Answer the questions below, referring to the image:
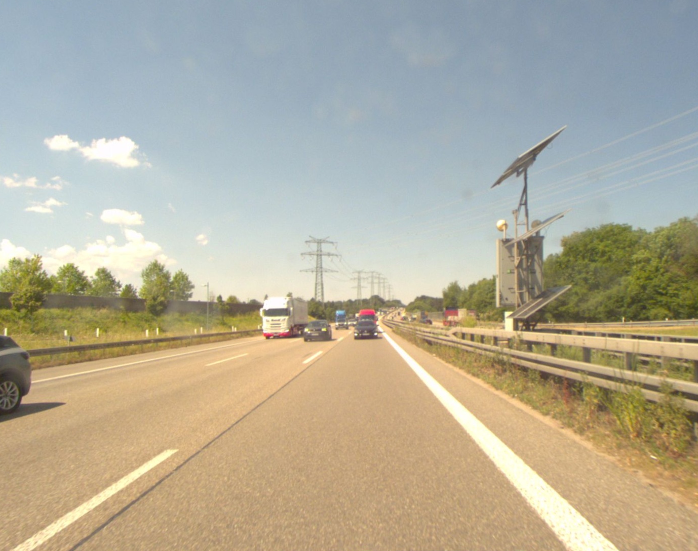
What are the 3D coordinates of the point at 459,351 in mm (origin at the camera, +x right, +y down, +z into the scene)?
(3635, 2509, 14761)

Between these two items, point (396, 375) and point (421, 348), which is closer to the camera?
point (396, 375)

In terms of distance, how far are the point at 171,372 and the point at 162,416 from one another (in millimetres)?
8469

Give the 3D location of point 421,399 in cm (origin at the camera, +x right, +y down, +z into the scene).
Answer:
(149, 252, 908)

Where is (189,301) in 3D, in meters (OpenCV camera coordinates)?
(-26.71, 4.64, 78.77)

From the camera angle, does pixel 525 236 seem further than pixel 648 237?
No

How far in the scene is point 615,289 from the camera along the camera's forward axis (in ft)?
238

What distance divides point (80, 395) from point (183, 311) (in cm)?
6759

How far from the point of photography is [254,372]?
1506 centimetres

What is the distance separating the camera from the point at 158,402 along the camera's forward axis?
10.1 meters

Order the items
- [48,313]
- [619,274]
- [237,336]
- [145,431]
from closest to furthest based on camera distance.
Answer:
1. [145,431]
2. [237,336]
3. [48,313]
4. [619,274]

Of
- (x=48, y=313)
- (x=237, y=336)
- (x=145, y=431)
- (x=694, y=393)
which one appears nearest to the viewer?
(x=694, y=393)

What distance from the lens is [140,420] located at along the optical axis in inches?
322

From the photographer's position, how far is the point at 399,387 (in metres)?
10.6

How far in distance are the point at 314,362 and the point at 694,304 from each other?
60206 millimetres

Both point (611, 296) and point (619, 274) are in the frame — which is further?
point (619, 274)

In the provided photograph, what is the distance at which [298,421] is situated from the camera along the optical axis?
757 centimetres

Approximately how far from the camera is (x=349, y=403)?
904 centimetres

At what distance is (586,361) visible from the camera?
782cm

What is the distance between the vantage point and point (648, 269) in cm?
6462

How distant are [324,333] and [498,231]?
21.7 meters

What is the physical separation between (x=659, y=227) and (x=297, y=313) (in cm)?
5871

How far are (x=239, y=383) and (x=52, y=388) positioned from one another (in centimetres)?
535
